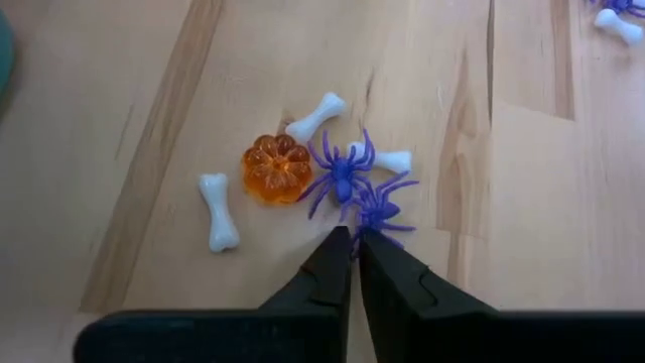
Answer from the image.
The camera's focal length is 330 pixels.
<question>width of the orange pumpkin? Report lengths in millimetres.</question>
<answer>Probably around 22 mm.</answer>
